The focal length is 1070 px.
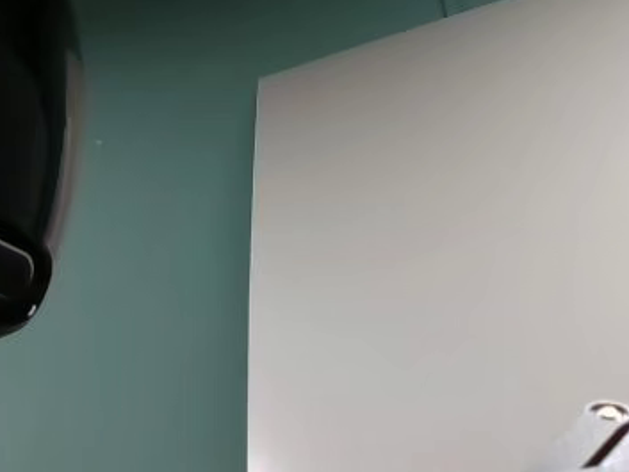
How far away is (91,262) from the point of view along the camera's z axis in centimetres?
210.3

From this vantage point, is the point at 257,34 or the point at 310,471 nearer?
the point at 310,471

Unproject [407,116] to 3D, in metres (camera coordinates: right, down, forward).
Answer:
(0.160, -0.208, 1.861)

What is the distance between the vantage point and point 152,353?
1.953 meters

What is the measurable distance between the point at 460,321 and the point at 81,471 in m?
0.751

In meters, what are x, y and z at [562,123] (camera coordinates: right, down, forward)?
(0.400, -0.181, 1.712)

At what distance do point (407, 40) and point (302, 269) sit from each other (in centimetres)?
52.1

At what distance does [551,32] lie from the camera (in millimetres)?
1850

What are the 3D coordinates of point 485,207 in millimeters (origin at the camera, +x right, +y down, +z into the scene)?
(267, -44, 1670)

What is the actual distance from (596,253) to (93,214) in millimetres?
1037

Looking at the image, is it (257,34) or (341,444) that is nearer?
(341,444)

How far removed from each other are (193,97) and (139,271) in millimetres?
377

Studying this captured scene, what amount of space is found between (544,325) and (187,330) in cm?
70.1

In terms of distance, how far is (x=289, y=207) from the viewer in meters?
1.840

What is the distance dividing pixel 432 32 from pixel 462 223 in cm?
46.9

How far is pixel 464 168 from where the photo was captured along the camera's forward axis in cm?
173.6

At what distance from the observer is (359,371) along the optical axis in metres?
1.581

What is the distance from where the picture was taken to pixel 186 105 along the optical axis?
2.179m

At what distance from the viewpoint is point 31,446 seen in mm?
1987

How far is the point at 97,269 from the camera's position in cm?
209.0
